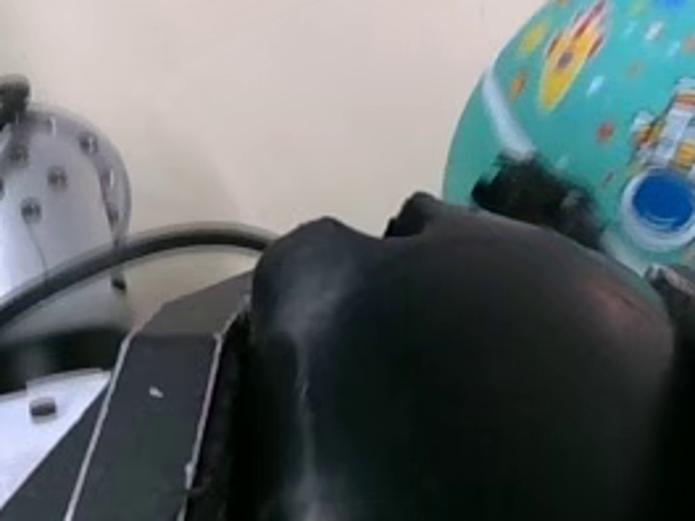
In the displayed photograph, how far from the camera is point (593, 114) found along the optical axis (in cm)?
25.5

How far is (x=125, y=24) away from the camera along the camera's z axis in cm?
46.7

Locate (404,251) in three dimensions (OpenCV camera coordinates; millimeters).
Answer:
(4, -1, 78)

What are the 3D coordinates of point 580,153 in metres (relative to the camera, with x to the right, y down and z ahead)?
(0.058, -0.027, 0.254)

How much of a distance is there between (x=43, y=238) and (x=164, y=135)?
6.08 inches

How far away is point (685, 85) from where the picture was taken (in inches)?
9.64

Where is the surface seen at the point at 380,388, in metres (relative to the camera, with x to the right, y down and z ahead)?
(0.002, 0.009, 0.071)

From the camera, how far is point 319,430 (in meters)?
0.070

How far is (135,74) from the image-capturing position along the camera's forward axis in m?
0.445

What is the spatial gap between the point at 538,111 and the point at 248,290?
0.195 meters

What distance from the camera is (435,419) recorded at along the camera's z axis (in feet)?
0.231

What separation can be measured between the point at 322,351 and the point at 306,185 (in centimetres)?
34.3

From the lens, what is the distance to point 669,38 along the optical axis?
25.2 cm

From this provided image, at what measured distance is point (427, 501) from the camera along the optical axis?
0.068m

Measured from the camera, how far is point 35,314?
266 mm
